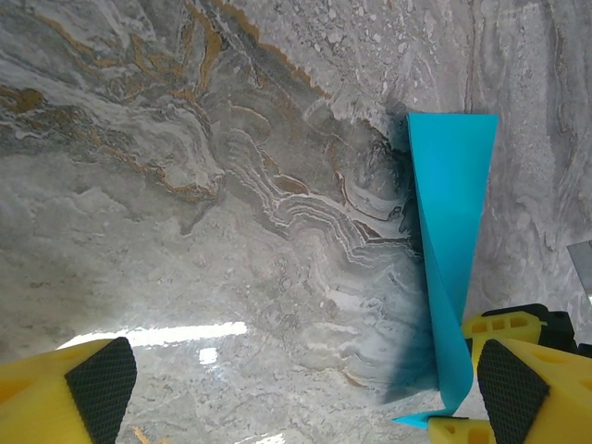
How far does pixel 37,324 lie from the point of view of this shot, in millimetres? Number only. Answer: 95
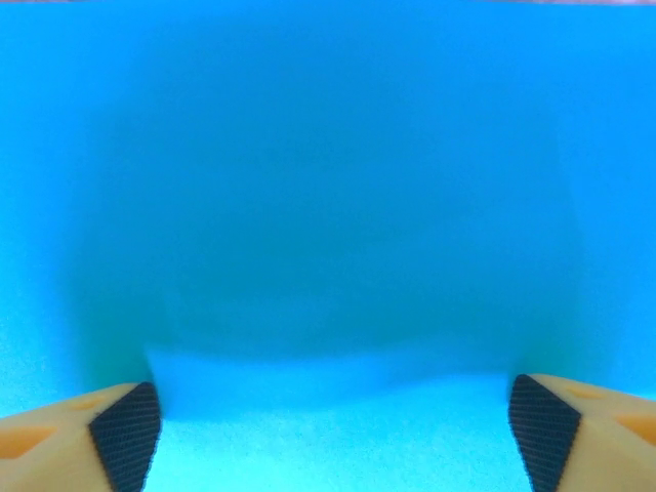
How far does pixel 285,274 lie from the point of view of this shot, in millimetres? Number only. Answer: 86
